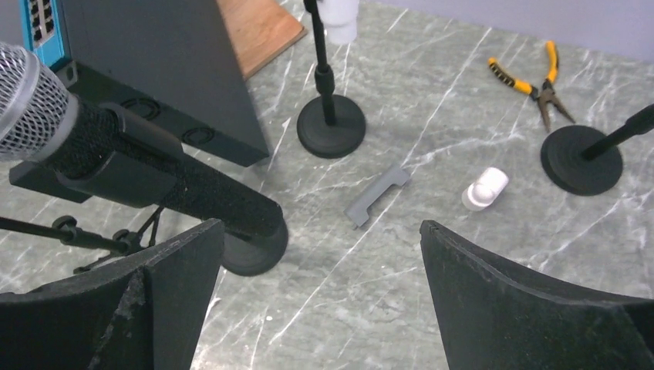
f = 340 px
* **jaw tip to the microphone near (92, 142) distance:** 12cm.
